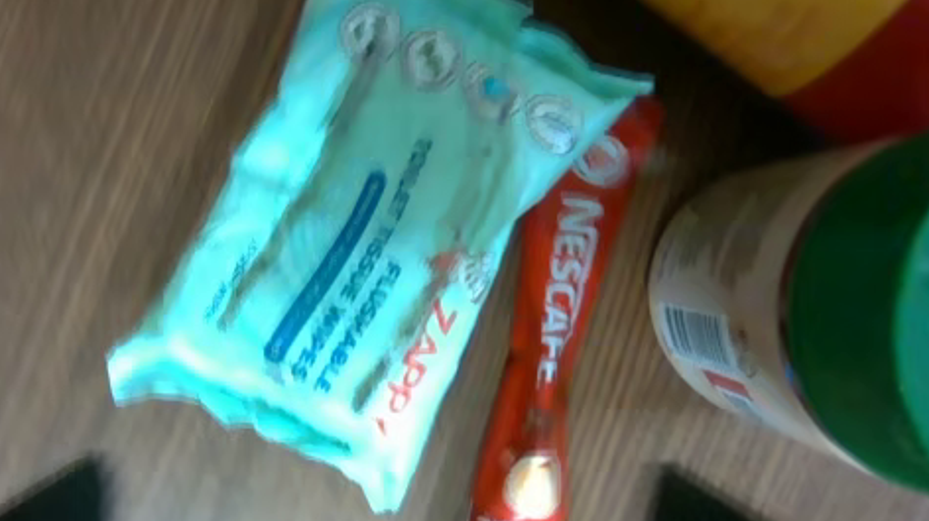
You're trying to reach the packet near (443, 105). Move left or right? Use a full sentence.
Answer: With respect to the fingers, the packet near (443, 105) is located on the right.
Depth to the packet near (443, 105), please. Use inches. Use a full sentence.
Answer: Along the camera's viewing axis, the packet near (443, 105) is 5.8 inches out.
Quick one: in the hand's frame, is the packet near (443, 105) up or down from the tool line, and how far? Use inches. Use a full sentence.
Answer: In the gripper frame, the vertical correction needed to align with the packet near (443, 105) is 1.7 inches up.
